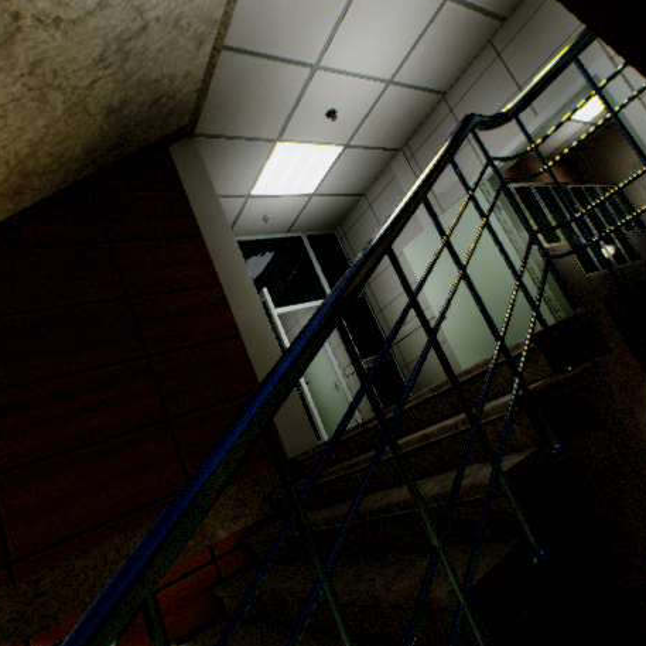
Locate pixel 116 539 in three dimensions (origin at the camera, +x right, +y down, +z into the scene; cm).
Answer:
(-124, 132, 294)

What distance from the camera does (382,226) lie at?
1322 millimetres

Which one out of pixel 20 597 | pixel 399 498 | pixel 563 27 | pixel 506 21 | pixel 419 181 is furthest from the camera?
pixel 506 21

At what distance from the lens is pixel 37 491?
2.91m

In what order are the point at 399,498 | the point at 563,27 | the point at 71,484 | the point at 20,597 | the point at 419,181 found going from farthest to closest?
1. the point at 563,27
2. the point at 71,484
3. the point at 20,597
4. the point at 399,498
5. the point at 419,181

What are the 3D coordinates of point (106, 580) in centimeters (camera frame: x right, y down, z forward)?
(-125, 151, 283)

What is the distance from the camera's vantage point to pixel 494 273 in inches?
208

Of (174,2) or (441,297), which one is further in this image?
(441,297)

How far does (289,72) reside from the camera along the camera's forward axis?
436 cm

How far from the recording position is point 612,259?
6571mm

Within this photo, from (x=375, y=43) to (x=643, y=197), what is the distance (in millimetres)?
6700

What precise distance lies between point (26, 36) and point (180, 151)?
2123 millimetres

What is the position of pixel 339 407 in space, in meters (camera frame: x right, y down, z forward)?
(0.38, 1.62, 8.78)

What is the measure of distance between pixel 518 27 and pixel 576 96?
1.07m

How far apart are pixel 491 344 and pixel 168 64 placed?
14.4ft

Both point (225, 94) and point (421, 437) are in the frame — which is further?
point (225, 94)

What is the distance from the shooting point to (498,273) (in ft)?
17.2

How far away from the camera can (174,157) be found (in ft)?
14.4

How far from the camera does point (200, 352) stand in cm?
371

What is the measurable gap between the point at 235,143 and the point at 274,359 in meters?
2.54

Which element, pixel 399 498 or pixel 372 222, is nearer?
pixel 399 498

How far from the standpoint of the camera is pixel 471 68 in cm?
516

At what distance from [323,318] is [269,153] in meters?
4.78
